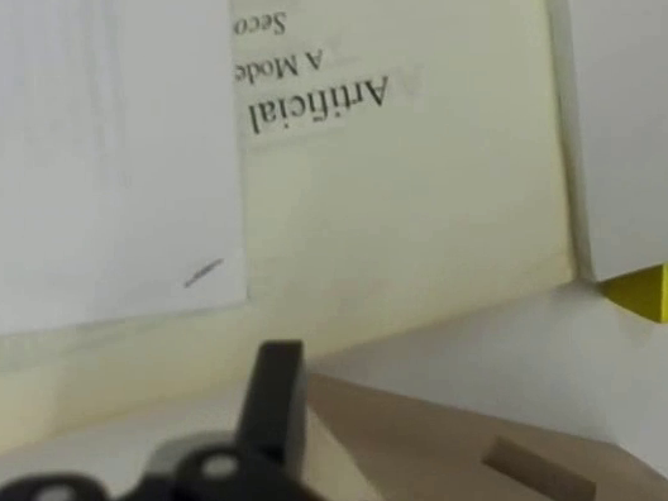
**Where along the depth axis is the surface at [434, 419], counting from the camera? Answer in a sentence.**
The distance from the camera to the surface at [434, 419] is 28.8 centimeters.

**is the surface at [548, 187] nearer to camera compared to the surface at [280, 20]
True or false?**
false

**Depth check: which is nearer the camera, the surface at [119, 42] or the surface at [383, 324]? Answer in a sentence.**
Comparing the surface at [119, 42] with the surface at [383, 324], the nearer to the camera is the surface at [119, 42].

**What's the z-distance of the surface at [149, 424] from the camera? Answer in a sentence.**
Measured from the camera, the surface at [149, 424] is 27.1 centimeters away.

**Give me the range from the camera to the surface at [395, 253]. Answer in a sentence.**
Seen from the camera, the surface at [395, 253] lies at a depth of 24.4 centimeters.

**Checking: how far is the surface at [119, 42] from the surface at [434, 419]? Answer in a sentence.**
distance from the surface at [119, 42] to the surface at [434, 419] is roughly 14.9 centimeters

